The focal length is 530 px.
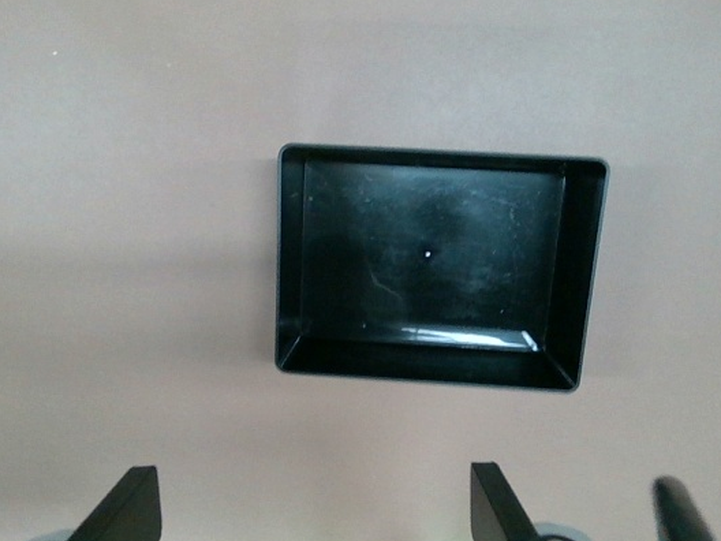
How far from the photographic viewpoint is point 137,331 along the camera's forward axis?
0.681 m

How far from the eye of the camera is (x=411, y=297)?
64.5 centimetres

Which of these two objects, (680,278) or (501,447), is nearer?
(680,278)

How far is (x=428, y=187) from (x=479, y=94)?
4.59 inches

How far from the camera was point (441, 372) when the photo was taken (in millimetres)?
587

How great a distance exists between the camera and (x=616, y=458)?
2.183 ft

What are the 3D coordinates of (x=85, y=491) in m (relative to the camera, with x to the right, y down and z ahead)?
(-0.393, 0.315, 0.736)

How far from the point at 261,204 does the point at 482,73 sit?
29.4cm

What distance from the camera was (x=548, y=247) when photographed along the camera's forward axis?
0.621m

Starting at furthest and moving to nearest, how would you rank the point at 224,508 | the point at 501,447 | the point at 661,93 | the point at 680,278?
the point at 224,508 → the point at 501,447 → the point at 680,278 → the point at 661,93

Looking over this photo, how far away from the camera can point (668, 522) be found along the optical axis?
0.569 ft

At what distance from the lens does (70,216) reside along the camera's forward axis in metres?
0.657

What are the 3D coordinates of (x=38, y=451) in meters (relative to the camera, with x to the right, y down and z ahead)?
(-0.455, 0.256, 0.728)

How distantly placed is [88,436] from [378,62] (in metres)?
0.624

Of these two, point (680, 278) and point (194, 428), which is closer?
point (680, 278)

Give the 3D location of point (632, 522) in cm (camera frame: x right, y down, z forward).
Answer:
(35.4, 32.7, 68.1)

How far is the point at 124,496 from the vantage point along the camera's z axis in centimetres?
12.7

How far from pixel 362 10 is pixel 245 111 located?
0.568 feet

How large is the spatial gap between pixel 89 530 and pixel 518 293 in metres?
0.578

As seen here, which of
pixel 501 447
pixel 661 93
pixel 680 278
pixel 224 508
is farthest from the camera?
pixel 224 508

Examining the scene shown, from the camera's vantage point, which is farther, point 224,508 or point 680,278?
point 224,508

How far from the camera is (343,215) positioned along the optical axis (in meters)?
0.630

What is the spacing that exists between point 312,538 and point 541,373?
0.396 metres
